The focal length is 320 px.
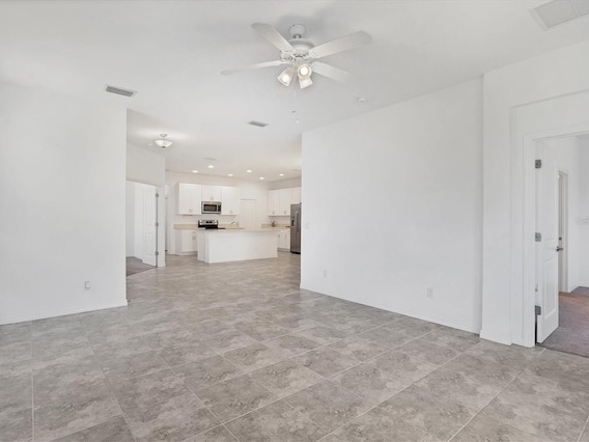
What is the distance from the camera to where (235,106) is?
4.38 meters

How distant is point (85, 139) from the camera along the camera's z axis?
413 centimetres

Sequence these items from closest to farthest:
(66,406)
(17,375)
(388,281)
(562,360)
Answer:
1. (66,406)
2. (17,375)
3. (562,360)
4. (388,281)

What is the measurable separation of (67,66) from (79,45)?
1.88 feet

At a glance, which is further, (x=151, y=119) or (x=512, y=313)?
(x=151, y=119)

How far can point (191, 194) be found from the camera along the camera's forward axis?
10486 millimetres

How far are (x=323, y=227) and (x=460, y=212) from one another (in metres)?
2.24

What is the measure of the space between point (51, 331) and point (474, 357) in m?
4.41

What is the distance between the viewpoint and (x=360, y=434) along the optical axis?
1906mm

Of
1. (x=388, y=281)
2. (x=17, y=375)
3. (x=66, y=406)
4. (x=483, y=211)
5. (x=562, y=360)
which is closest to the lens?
(x=66, y=406)

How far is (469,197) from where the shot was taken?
12.3 feet

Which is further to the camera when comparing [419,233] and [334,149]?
[334,149]

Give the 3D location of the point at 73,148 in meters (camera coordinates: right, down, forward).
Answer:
(-2.92, -0.95, 4.04)

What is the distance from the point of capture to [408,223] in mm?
4299

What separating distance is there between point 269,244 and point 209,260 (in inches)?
82.8

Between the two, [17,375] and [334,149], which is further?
[334,149]

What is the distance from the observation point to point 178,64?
3.17 meters

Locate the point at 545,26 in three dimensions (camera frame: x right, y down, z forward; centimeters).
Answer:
(204, -158, 267)

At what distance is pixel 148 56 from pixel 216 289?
382 cm

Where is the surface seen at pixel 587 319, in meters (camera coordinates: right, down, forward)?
(3.72, 1.25, 4.22)

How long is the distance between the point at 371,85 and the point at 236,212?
8569 mm

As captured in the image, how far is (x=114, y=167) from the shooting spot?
14.3 feet

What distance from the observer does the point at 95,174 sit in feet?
13.8
